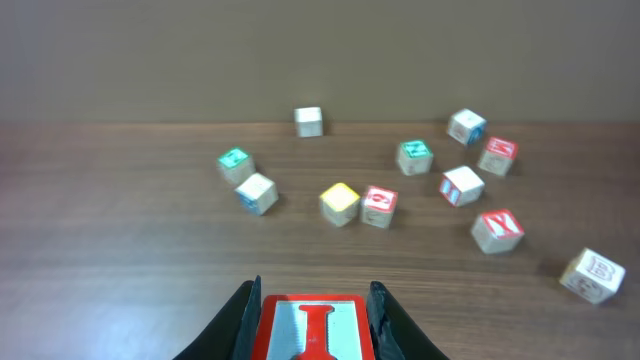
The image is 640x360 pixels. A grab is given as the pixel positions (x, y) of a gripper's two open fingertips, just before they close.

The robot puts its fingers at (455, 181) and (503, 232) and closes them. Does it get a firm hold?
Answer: No

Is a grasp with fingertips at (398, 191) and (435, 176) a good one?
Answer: No

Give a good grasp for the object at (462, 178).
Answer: [[428, 201], [487, 183]]

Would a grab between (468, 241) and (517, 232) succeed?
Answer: Yes

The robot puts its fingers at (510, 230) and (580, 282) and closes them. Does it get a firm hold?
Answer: No

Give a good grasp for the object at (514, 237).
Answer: [[474, 208], [509, 270]]

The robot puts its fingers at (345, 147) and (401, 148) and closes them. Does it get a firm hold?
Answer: No

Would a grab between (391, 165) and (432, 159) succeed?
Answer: Yes

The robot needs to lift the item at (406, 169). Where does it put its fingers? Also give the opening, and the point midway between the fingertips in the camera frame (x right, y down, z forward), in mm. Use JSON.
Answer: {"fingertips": [[382, 157], [441, 159]], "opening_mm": 74, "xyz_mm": [122, -26, 417]}

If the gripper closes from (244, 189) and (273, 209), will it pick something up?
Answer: Yes

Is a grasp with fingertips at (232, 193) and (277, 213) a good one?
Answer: Yes

